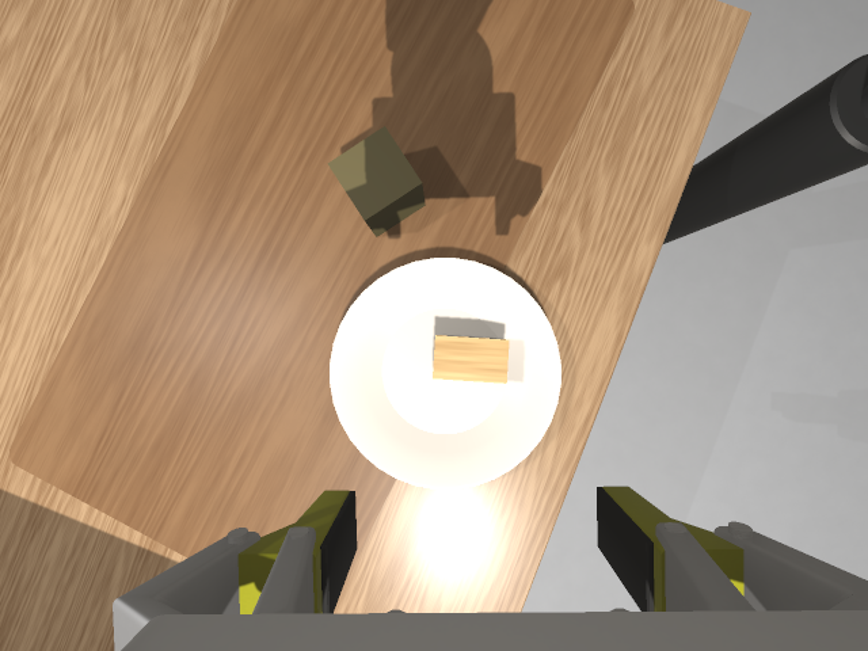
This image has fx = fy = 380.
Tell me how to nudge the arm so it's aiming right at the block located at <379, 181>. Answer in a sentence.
Shift it 0.061 m to the left and 0.172 m up.
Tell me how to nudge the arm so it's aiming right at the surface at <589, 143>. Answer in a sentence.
Shift it 0.125 m to the right and 0.225 m up.
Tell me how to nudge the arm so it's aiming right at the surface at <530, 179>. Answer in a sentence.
Shift it 0.071 m to the right and 0.191 m up.
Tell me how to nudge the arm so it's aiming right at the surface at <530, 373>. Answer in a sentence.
Shift it 0.068 m to the right and 0.013 m up.
